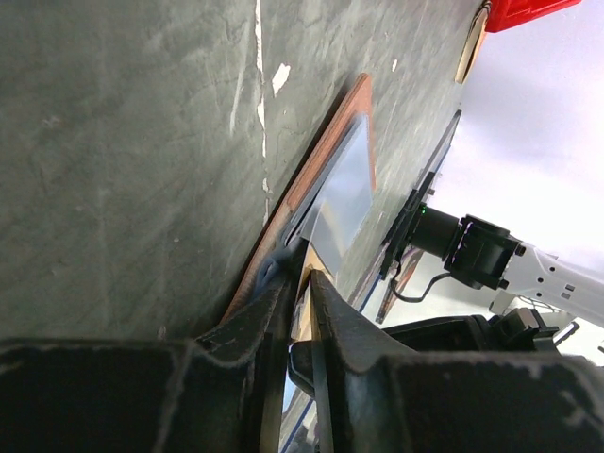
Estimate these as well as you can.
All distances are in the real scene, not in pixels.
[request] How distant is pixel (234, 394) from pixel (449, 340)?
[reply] Roughly 5 inches.
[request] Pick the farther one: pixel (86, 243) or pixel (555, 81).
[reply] Farther: pixel (555, 81)
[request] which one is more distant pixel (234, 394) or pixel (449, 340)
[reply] Pixel (449, 340).
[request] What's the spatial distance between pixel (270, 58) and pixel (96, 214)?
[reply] Close to 2 inches.
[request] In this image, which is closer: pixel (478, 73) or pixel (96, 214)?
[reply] Pretty sure it's pixel (96, 214).
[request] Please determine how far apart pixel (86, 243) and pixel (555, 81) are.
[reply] Best guess: 29 inches.
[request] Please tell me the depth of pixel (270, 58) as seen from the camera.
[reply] It's about 4 inches away.
